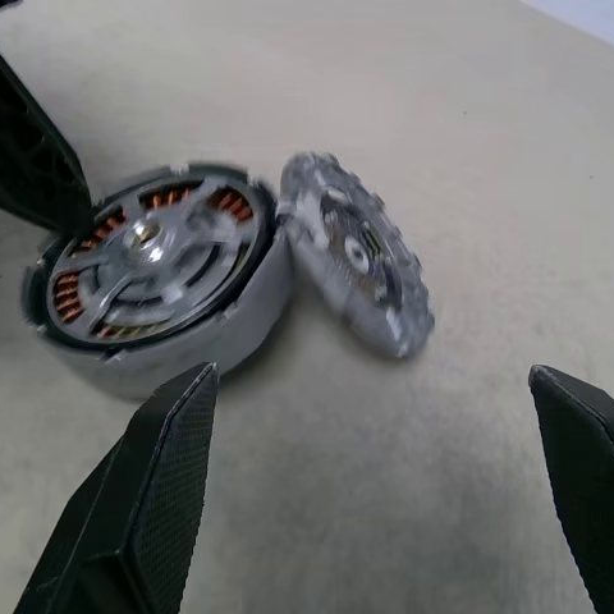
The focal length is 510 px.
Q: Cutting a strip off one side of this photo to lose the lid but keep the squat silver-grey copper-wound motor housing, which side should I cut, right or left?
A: Right.
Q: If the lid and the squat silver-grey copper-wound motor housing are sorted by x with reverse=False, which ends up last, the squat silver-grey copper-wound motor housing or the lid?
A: The lid.
